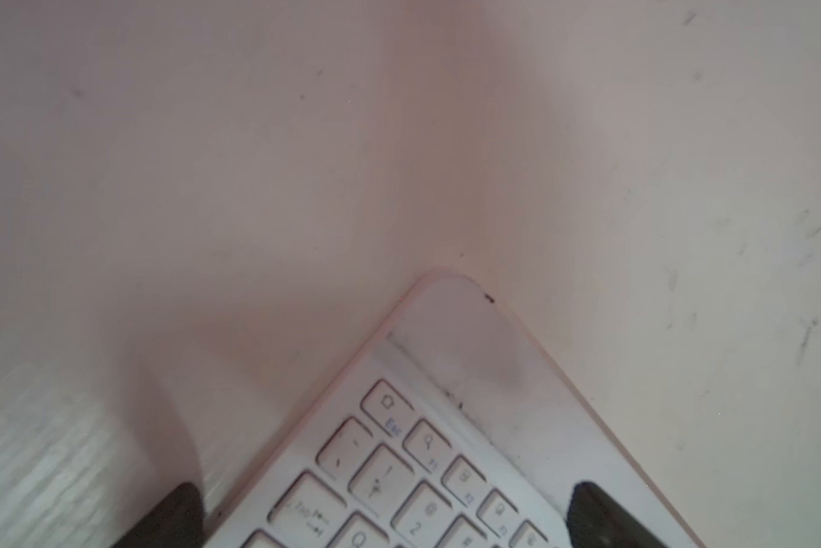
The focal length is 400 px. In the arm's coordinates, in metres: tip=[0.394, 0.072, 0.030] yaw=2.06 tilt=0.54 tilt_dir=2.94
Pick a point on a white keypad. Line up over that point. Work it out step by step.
White keypad: pixel (393, 413)
Spot straight below the gripper: (365, 475)
Offset right in the picture: about 0.008 m
Offset up in the picture: about 0.015 m
Picture right, in the arm's axes = (cos(yaw), sin(yaw)) = (cos(2.06), sin(2.06)) = (-0.470, 0.883)
Picture up, in the arm's axes = (-sin(yaw), cos(yaw)) = (-0.883, -0.470)
Move = offset right * picture right + offset up * picture up = 0.008 * (-0.470, 0.883) + 0.015 * (-0.883, -0.470) = (-0.017, 0.000) m
Goal = tip + move = (0.394, 0.072) + (-0.017, 0.000) = (0.377, 0.072) m
Distance to move = sqrt((-0.017)^2 + 0.000^2) = 0.017 m
Lined up to begin with (within 0.02 m)? 0.017 < 0.02, so yes
